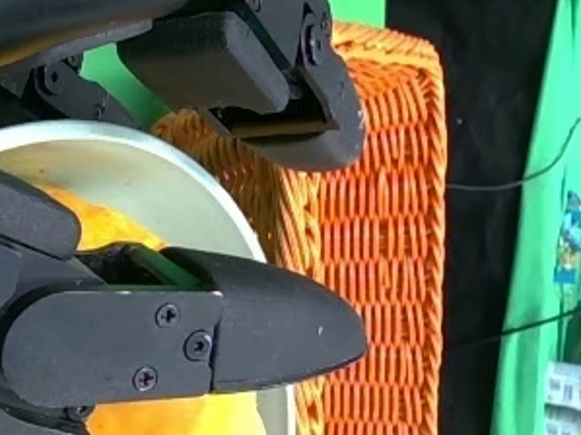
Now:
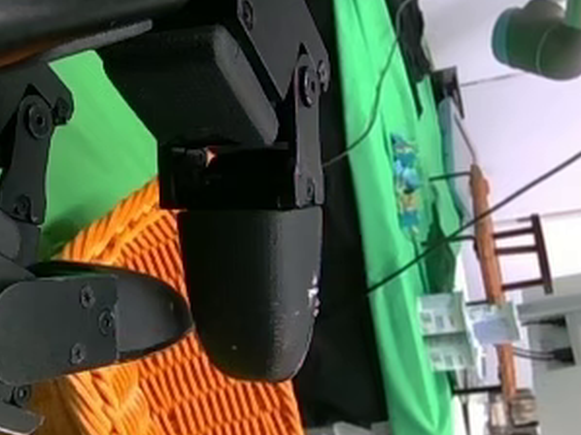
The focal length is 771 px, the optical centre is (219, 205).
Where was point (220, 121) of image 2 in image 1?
moved
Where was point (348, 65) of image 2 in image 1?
[549, 95]
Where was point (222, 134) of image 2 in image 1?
moved
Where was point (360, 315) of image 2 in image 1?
[483, 356]
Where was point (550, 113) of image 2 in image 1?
out of view
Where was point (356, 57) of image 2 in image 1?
[559, 90]
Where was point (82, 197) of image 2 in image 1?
hidden
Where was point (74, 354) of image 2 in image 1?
on the gripper
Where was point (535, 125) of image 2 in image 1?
out of view
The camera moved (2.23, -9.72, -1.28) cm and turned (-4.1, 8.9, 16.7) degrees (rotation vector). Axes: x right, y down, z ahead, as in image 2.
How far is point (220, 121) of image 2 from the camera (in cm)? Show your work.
Match in image 1: it moved, so can't triangulate
Depth ~ 12.1 cm
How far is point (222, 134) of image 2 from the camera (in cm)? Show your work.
Match in image 1: it moved, so can't triangulate
Depth ~ 12.4 cm
